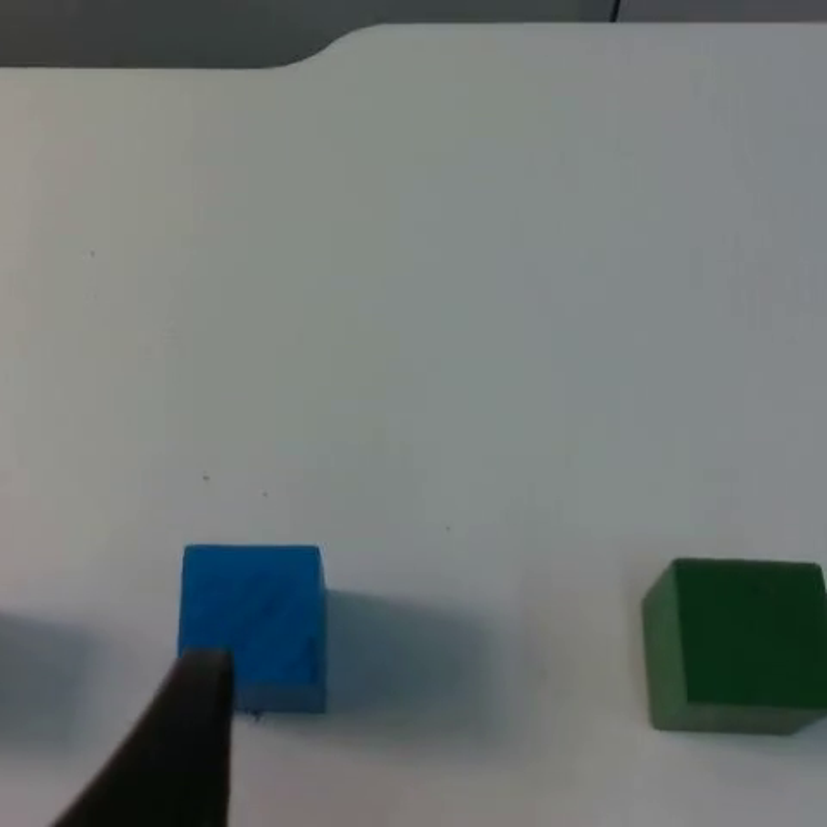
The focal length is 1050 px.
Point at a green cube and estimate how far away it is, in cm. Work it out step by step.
Pixel: (736, 643)
Edges: (733, 560), (733, 733)
Apparent size = 733 - 560 = 173 px
Physical size ≈ 6.2 cm
Distance = focal length * physical size / apparent size = 1050 * 6.2 / 173 = 37.6 cm
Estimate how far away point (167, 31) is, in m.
0.606
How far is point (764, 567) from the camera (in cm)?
35.8
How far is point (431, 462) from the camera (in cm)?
44.2
